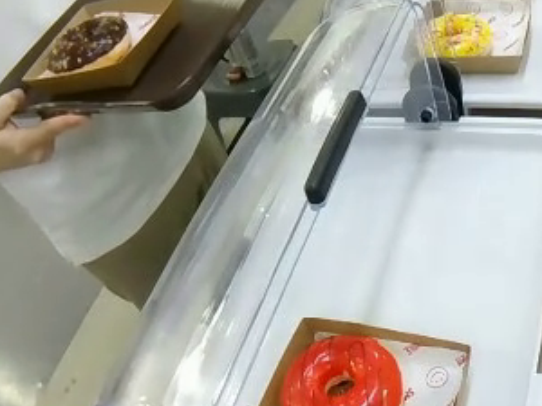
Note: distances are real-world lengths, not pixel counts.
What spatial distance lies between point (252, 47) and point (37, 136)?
49.50 inches

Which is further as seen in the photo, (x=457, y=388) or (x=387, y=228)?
(x=387, y=228)

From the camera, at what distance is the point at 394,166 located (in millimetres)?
648

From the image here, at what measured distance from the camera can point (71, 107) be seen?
1.934 ft

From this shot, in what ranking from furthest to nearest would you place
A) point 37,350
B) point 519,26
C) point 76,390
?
point 37,350 → point 76,390 → point 519,26

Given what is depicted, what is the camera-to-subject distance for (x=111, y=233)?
85.9 cm

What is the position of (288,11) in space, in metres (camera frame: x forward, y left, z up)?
(2.618, -0.054, 0.783)

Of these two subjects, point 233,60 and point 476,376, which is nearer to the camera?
point 476,376

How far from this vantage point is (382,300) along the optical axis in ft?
1.79

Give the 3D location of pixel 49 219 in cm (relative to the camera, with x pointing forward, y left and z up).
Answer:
(82.4, 28.9, -1.9)

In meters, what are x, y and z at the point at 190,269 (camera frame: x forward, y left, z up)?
(0.408, 0.051, -0.041)

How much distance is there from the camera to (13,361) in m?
1.95

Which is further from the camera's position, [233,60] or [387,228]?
[233,60]

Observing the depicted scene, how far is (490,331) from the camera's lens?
490 mm

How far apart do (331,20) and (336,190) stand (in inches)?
7.08

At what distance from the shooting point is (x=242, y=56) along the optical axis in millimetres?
1788

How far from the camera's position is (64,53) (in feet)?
2.00

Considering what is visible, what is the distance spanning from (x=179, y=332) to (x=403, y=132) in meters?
0.38

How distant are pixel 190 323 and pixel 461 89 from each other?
15.39 inches

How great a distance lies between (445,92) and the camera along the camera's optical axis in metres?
0.61

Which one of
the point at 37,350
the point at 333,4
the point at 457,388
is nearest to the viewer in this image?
the point at 457,388

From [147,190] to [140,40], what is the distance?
0.31 meters

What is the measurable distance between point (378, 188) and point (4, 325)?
1815 millimetres
